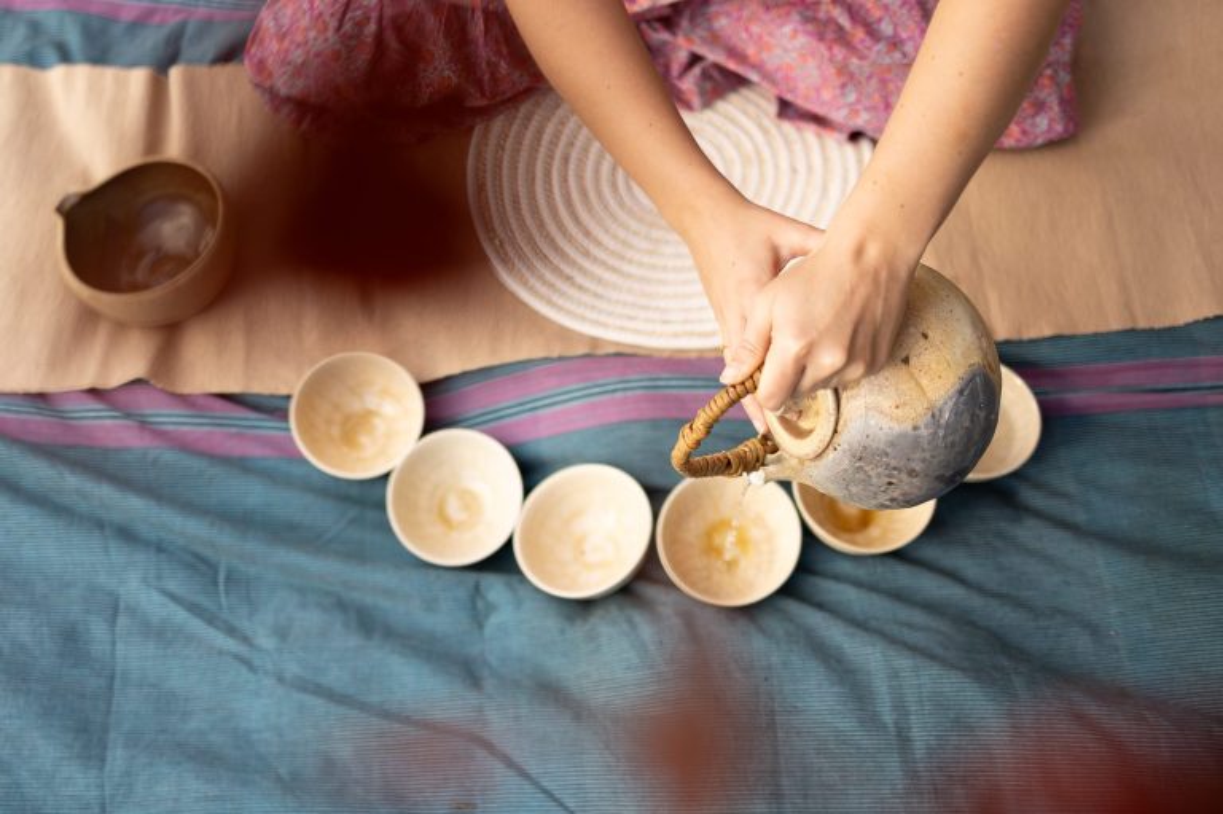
Tell me: the stoneware kettle at pixel (878,413) or the white coiled mat at pixel (620,228), which is nearer the camera?
stoneware kettle
To pick up the ceramic bowl at pixel (148,242), how wide is it across? (Unit: metres)
0.12
which is bigger between the white coiled mat at pixel (620,228) and the stoneware kettle at pixel (878,413)
white coiled mat
